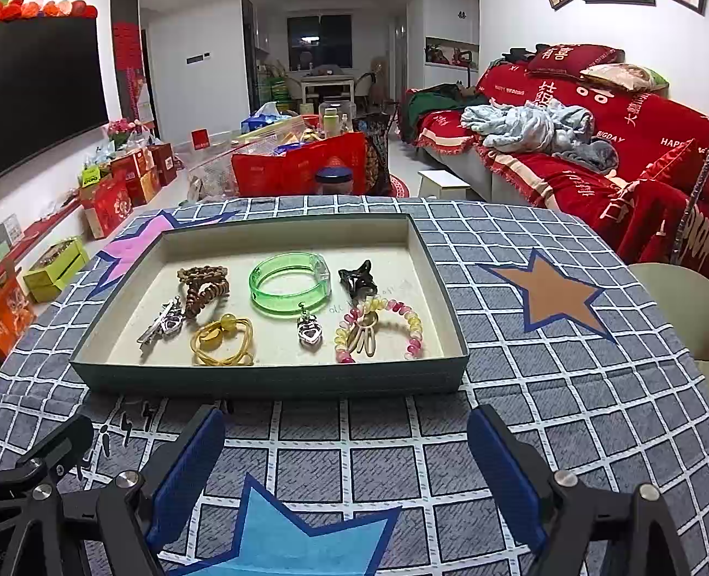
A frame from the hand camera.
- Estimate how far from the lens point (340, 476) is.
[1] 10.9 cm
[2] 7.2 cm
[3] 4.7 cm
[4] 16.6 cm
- 4
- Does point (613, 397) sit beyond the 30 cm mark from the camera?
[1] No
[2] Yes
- 1
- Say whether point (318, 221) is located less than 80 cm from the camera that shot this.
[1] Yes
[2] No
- 1
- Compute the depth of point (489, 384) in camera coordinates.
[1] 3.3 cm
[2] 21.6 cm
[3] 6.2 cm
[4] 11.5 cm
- 2
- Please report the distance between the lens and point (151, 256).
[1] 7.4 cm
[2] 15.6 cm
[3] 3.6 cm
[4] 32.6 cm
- 4
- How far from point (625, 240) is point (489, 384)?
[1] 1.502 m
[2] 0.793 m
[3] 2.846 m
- 2
